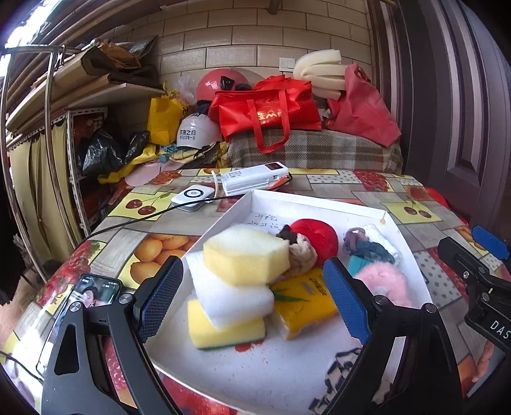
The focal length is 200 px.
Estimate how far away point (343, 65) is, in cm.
58.6
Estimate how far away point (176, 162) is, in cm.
76.0
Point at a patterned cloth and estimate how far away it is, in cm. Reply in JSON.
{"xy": [325, 147], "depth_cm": 68.7}
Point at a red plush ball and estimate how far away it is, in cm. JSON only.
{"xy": [322, 235], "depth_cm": 20.7}
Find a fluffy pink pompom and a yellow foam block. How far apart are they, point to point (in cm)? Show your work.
Fluffy pink pompom: at (382, 278), depth ≈ 12.3 cm
Yellow foam block: at (243, 255), depth ≈ 13.2 cm
Offset in the image plane ≈ 11.1 cm
Depth offset = 13.2 - 12.3 = 0.9 cm
Total distance = √(offset in the image plane² + depth offset²) = √(11.1² + 0.9²) = 11.1 cm
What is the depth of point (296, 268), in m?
0.172
